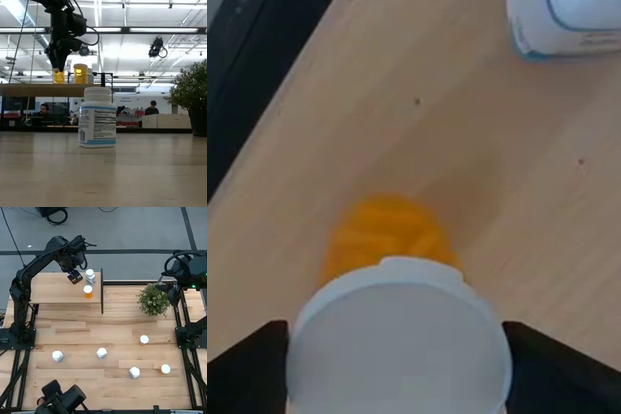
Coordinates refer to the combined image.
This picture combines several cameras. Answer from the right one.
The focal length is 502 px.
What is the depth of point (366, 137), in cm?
16.2
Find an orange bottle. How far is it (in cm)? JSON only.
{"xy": [399, 356], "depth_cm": 9.4}
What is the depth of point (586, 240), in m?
0.16
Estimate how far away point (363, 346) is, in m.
0.09
